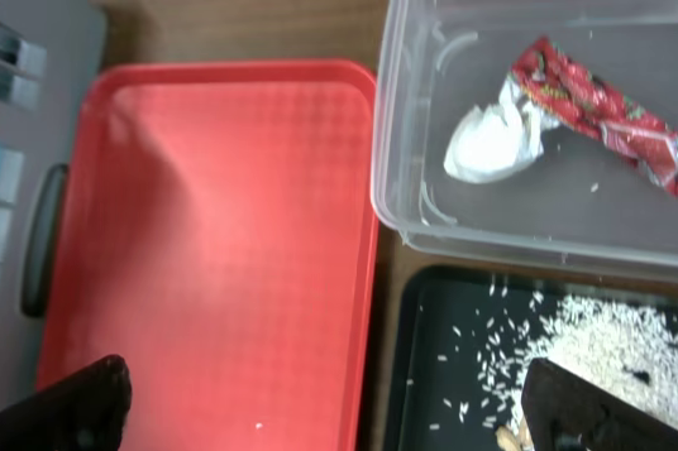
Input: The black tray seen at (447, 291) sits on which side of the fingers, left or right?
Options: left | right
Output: right
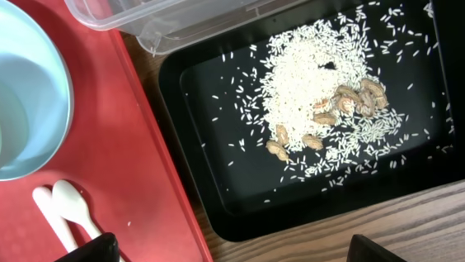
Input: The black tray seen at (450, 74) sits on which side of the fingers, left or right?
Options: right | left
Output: right
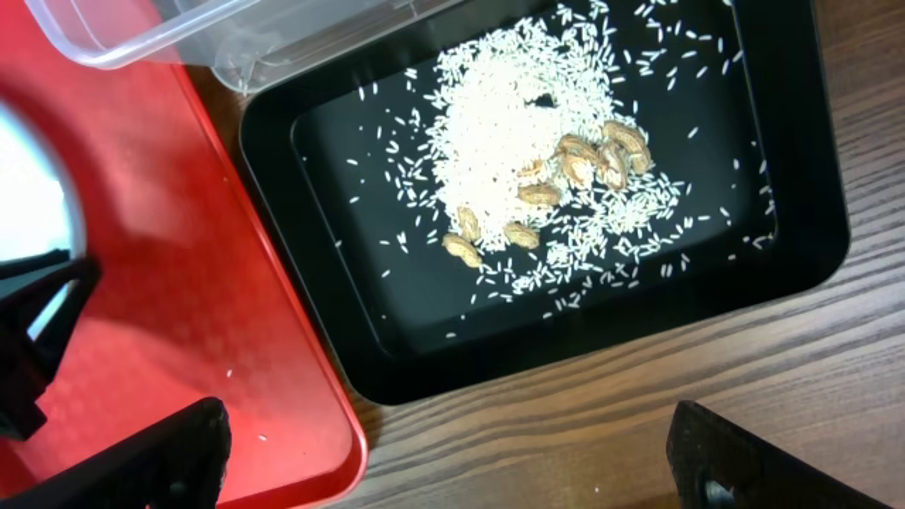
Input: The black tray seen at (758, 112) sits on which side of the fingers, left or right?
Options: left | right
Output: right
